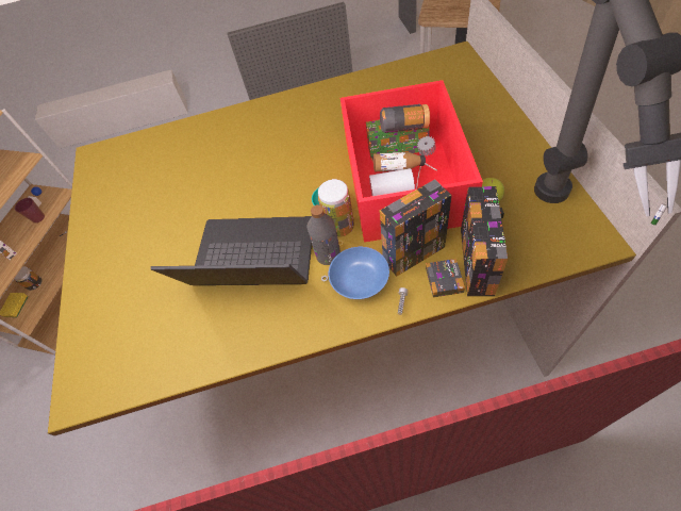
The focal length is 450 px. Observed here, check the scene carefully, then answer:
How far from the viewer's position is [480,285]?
1.057m

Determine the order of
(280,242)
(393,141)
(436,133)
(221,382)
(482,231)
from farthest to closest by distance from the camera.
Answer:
(436,133) → (393,141) → (280,242) → (221,382) → (482,231)

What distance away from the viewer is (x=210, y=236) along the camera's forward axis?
4.226ft

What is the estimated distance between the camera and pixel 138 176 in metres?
1.479

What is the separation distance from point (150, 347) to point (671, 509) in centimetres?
180.6

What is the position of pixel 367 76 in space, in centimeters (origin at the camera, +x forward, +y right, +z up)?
(162.5, 9.8, 64.6)

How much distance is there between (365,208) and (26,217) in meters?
1.707

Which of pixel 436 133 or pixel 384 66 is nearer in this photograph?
pixel 436 133

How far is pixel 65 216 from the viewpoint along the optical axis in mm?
2361

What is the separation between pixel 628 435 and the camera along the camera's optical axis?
1.706m

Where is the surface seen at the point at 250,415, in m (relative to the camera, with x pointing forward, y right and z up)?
(1.916, -0.382, -0.680)

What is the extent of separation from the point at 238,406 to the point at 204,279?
1.012m

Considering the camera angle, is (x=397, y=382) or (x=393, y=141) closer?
(x=393, y=141)

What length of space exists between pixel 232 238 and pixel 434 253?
561 millimetres

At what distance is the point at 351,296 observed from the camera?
1119 mm

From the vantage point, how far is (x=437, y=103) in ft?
4.440

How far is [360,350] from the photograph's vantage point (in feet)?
6.615
